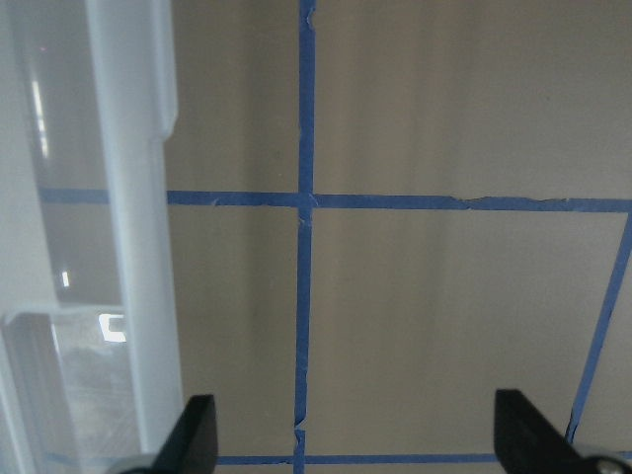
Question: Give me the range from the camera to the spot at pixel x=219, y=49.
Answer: roughly 27.9 cm

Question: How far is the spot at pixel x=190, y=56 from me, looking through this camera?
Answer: roughly 28.0 cm

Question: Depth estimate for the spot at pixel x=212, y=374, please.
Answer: roughly 36.6 cm

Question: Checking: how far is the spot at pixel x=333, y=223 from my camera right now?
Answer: roughly 32.3 cm

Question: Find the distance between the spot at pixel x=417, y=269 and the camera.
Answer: roughly 33.9 cm

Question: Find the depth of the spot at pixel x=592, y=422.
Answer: roughly 39.9 cm

